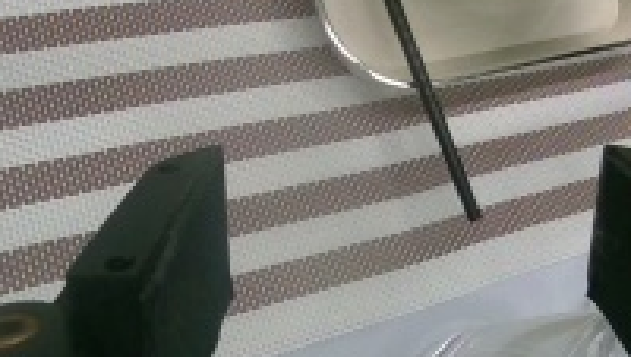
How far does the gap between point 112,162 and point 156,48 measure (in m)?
0.04

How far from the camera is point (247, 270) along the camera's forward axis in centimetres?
21.0

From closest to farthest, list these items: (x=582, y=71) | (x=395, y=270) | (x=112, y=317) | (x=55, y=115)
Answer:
(x=112, y=317) → (x=55, y=115) → (x=395, y=270) → (x=582, y=71)

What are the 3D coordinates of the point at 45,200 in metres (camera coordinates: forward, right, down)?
(0.196, -0.076, 0.006)

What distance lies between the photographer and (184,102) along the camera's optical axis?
0.705 feet

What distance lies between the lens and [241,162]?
0.710 feet

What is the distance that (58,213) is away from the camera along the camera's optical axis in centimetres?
19.7

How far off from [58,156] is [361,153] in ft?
0.31

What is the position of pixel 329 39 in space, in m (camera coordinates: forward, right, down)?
(0.220, 0.005, -0.045)

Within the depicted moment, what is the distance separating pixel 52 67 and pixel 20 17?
0.059 ft

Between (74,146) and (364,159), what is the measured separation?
0.09 metres

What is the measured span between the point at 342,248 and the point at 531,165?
8.2cm

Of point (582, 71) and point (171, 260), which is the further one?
point (582, 71)

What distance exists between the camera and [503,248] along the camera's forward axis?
0.24 meters

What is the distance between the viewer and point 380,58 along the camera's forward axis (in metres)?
0.24

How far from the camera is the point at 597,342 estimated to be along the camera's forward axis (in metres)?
0.24

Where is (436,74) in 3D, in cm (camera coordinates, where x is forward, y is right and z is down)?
(23.3, 4.2, -3.6)

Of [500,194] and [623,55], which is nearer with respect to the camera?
[500,194]

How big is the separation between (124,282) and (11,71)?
0.506 feet

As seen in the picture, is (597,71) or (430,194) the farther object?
(597,71)

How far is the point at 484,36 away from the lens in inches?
9.96

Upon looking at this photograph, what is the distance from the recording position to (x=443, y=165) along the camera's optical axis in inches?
9.40

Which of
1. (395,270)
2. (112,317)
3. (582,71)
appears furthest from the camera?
(582,71)
